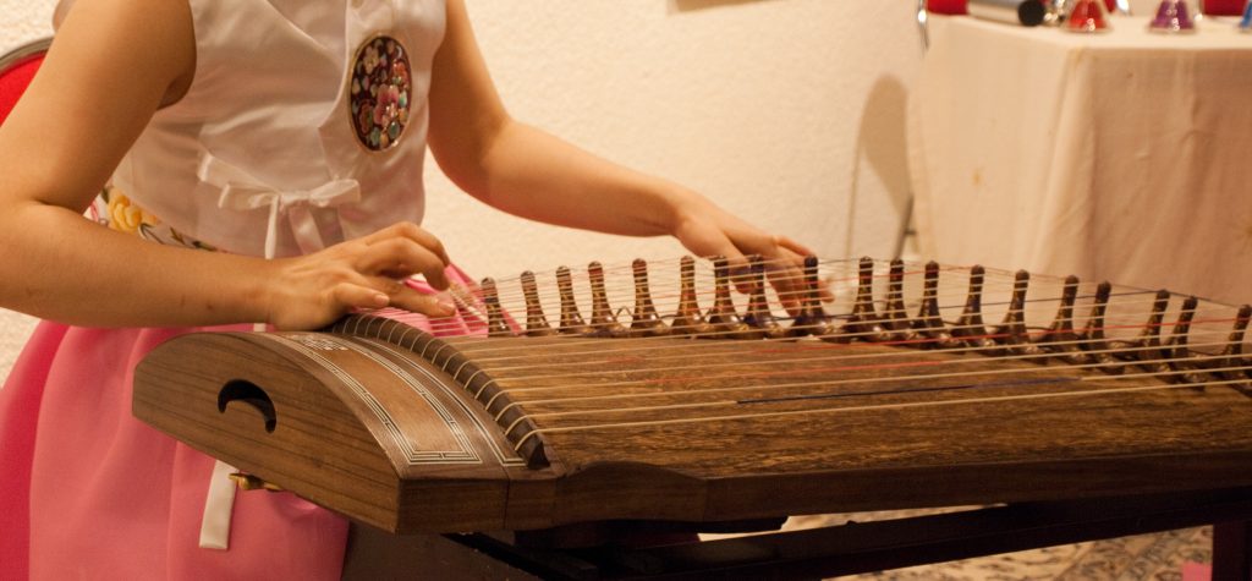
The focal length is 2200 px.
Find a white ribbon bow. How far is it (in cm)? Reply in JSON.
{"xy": [279, 202], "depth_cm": 182.5}
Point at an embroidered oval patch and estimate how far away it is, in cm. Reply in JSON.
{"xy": [380, 93], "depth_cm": 187.2}
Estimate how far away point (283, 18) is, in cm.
177.5
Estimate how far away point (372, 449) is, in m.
1.30
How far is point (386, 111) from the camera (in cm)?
189.0
